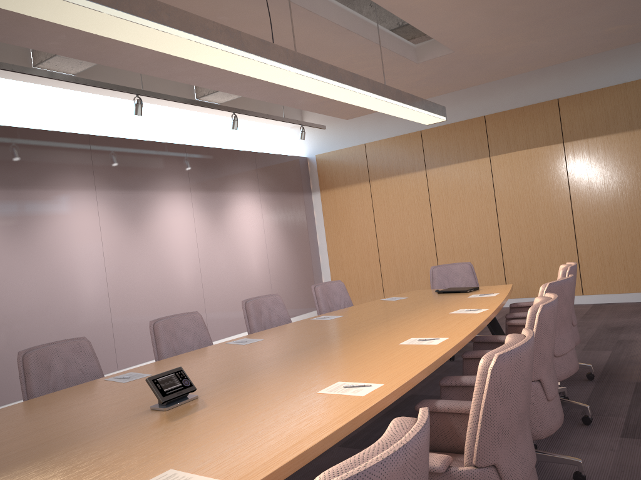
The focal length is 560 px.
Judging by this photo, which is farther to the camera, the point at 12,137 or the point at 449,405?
the point at 12,137

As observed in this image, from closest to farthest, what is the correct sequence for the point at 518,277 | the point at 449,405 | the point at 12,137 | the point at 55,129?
the point at 449,405, the point at 12,137, the point at 55,129, the point at 518,277

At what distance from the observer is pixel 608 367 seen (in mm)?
4754

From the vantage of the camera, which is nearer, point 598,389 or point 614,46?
point 598,389

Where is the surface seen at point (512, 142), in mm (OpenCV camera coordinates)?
(2948, -1496, 8530)

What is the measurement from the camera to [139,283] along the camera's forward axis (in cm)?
717

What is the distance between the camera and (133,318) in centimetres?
703

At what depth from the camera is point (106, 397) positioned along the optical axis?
271 cm

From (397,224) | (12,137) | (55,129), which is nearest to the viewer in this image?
(12,137)

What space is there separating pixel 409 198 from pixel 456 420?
24.3 feet

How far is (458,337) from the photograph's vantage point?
3.10 metres

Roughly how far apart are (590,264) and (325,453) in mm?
5969

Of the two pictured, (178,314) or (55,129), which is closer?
(178,314)

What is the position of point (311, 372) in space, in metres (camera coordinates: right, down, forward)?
(-0.04, 0.64, 2.68)

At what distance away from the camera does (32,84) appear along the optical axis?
6.60 meters

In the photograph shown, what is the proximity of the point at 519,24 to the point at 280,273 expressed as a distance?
19.0 ft

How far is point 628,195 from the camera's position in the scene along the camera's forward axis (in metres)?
7.72

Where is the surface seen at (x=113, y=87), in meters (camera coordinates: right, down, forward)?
(-2.09, -1.55, 5.62)

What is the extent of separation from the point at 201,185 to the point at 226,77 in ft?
10.0

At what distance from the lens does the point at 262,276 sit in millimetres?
9196

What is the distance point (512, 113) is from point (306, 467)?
6.79 meters

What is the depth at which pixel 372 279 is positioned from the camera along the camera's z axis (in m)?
10.0

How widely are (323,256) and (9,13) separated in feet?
24.7
